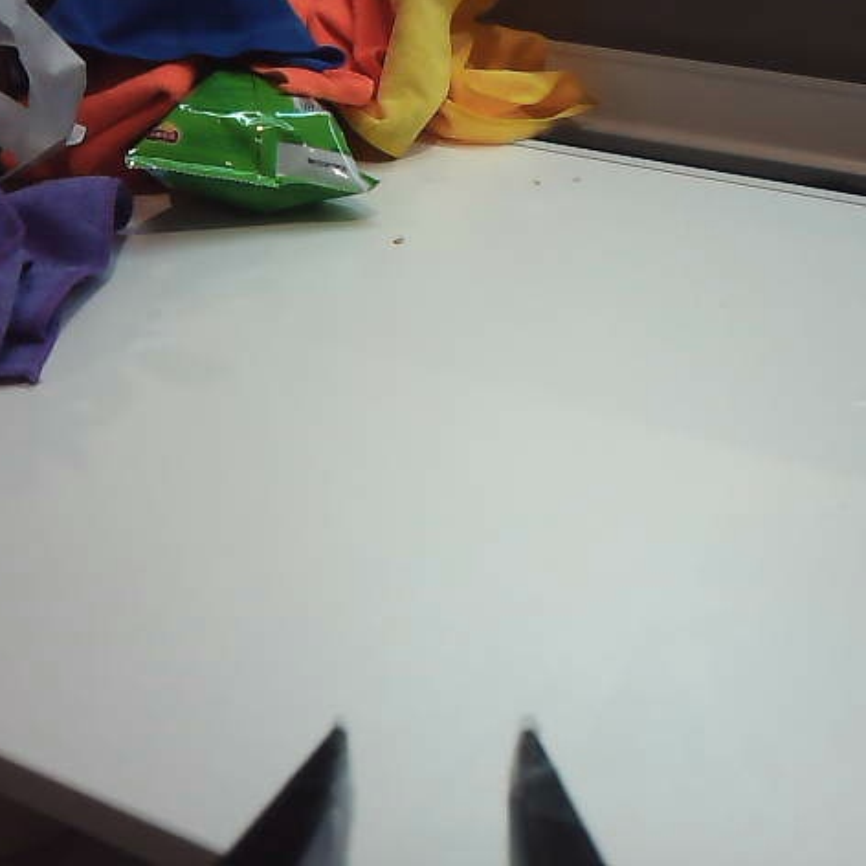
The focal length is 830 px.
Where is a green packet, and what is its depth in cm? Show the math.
Location: (261, 149)
Opposite edges: (241, 206), (272, 87)
Span in the image = sqrt((272 - 241)^2 + (206 - 87)^2) = 123 px
Actual span ≈ 7.5 cm
Depth = focal length * actual span / span in the image = 830 * 7.5 / 123 = 50.6 cm
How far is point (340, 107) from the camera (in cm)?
57.1
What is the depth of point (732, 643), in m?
0.264
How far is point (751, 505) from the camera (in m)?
0.319
